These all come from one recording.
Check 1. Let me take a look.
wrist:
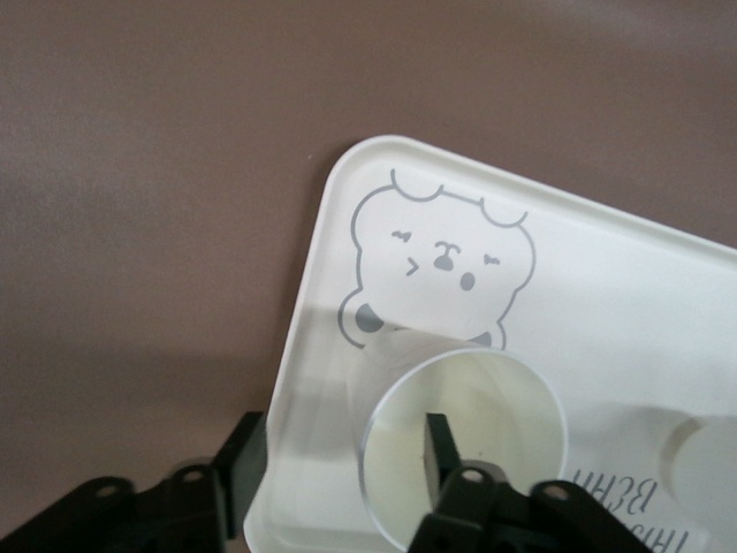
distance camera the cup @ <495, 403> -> 8.0 inches or so.
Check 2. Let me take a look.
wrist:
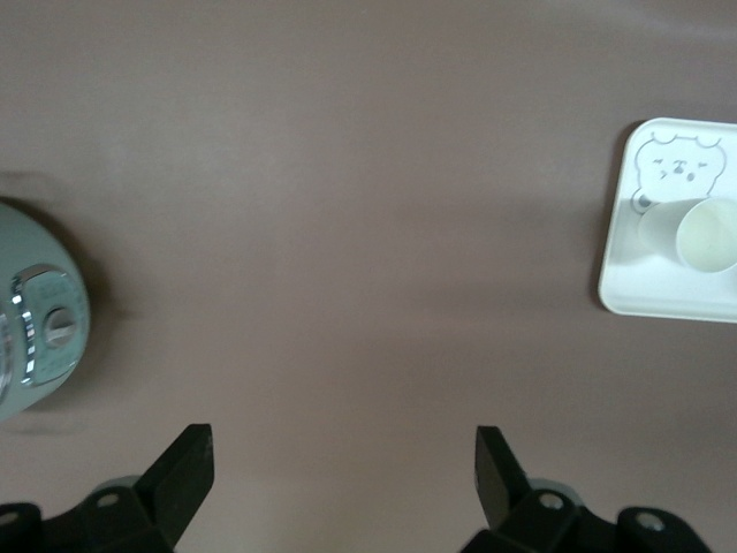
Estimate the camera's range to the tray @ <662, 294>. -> Maybe 20.7 inches.
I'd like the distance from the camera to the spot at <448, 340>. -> It's about 21.2 inches away.
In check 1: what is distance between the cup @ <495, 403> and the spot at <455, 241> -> It comes to 3.2 inches.
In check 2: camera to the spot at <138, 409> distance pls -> 21.9 inches, roughly.
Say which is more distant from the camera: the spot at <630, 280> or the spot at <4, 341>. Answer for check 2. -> That would be the spot at <630, 280>.
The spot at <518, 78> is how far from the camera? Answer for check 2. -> Close to 18.8 inches.
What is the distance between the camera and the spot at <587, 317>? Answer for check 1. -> Estimated at 10.0 inches.
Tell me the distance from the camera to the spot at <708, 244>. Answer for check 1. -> 10.1 inches from the camera.
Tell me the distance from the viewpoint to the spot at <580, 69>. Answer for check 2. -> It's 18.8 inches away.
